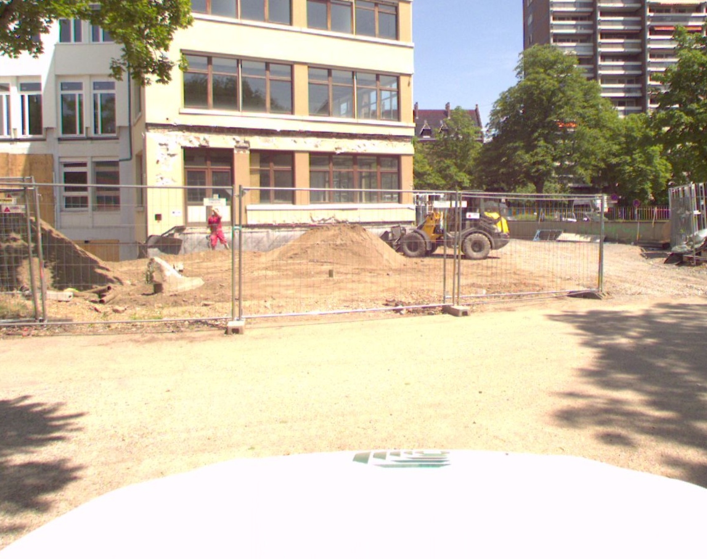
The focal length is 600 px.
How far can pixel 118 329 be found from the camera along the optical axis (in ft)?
28.9

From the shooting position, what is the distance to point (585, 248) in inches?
1016

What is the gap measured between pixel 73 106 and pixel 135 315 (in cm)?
2575

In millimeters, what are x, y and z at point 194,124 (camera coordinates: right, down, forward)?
(-6888, -6806, 26405)

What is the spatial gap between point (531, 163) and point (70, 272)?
30155 mm

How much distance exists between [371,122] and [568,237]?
12.6 m

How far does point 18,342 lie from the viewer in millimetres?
7935

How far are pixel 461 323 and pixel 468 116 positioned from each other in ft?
143

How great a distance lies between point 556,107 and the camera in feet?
138

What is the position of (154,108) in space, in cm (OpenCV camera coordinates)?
(-840, -726, 2568)

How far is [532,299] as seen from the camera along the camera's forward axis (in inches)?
435

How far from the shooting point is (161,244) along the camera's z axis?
26.2 m

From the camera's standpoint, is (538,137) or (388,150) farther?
(538,137)

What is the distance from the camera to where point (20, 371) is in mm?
6604

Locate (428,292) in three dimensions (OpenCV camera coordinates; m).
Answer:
(1.62, 0.25, 12.42)

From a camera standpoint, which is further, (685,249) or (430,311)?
(685,249)

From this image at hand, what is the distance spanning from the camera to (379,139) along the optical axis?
30.4 metres

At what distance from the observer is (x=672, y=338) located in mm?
7437

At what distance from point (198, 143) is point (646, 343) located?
2311 centimetres

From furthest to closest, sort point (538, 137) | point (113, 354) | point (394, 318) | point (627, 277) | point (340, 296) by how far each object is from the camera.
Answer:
point (538, 137)
point (627, 277)
point (340, 296)
point (394, 318)
point (113, 354)

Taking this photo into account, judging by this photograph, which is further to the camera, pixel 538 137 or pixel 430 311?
pixel 538 137

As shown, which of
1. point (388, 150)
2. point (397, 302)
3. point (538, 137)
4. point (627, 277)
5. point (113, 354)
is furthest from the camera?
point (538, 137)

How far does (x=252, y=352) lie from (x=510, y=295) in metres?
5.99
